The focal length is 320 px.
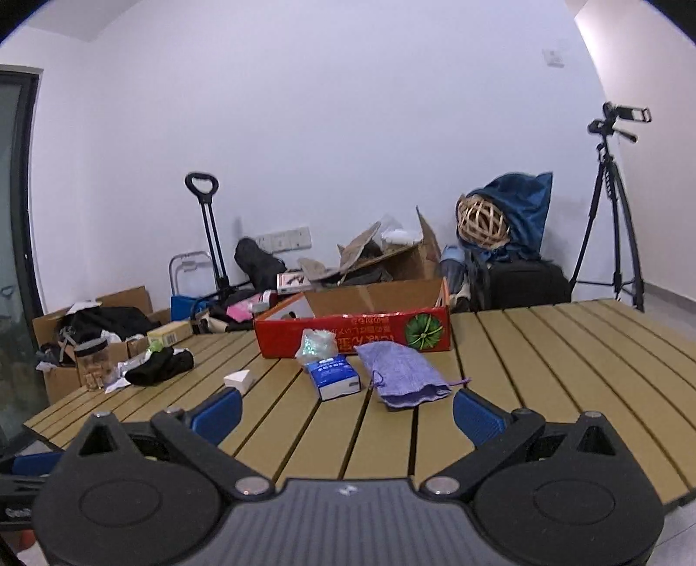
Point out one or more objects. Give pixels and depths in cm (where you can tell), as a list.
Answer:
- pouch (403,377): 36.7 cm
- scrap (238,380)
- wrapper (318,342): 47.2 cm
- tissue pack (335,377): 40.3 cm
- tripod (616,224): 77.2 cm

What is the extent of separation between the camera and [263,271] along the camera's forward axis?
1.227 metres

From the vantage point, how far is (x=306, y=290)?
0.961 m

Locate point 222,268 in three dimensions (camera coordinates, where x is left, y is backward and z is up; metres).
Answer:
(0.491, -1.171, 0.172)

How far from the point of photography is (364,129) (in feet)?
3.737

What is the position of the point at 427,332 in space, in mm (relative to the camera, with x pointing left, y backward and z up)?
(-118, -482, -29)

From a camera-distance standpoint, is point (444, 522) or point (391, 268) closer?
point (444, 522)

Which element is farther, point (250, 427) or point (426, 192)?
point (426, 192)

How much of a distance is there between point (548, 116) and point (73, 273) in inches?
105.12

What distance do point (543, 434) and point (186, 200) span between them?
1.645 metres

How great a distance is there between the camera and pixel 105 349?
0.542m

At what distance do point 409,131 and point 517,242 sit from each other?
0.594m

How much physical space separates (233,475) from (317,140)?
4.438ft

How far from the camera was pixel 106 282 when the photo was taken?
158.7cm

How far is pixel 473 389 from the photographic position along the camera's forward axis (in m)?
0.363

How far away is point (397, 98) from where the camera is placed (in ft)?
3.524

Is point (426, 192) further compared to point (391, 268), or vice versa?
point (426, 192)

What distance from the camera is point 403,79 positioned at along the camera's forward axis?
3.429ft
